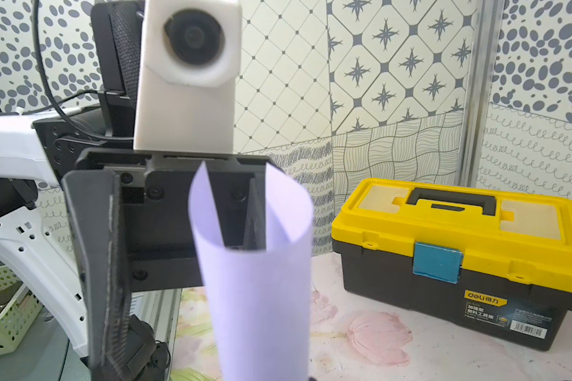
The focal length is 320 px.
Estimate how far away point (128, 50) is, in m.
0.198
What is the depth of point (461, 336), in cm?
52.9
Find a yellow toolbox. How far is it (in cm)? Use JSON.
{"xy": [482, 259], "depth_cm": 45.2}
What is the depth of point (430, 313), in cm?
56.5
